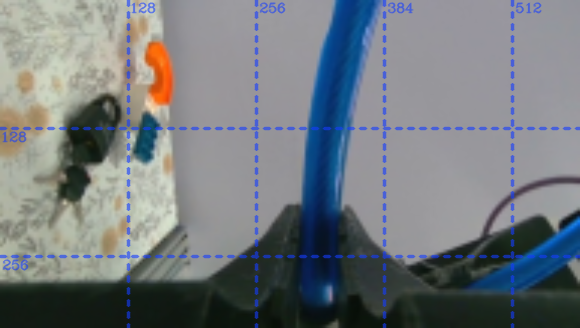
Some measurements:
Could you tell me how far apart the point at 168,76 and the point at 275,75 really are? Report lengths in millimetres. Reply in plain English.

Just about 209 mm.

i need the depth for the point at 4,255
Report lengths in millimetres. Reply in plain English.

I'd estimate 399 mm.

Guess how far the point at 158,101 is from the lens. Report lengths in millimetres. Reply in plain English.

608 mm, roughly.

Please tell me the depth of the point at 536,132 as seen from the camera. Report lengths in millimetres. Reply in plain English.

Depth: 713 mm.

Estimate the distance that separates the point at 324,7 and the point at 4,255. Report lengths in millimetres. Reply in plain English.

About 580 mm, straight-line.

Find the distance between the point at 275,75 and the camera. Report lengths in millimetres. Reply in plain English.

It's roughly 758 mm from the lens.

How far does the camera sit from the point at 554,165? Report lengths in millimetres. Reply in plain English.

721 mm, roughly.

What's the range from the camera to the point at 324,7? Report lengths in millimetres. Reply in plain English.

About 722 mm.

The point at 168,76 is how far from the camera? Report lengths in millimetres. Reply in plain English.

Maybe 616 mm.

